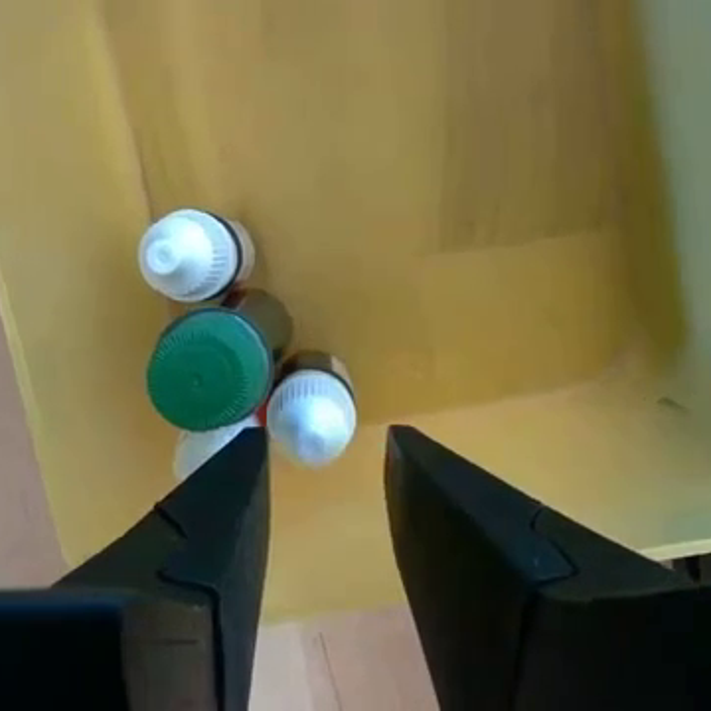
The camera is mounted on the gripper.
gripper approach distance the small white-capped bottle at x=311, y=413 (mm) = 10
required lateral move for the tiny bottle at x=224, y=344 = left
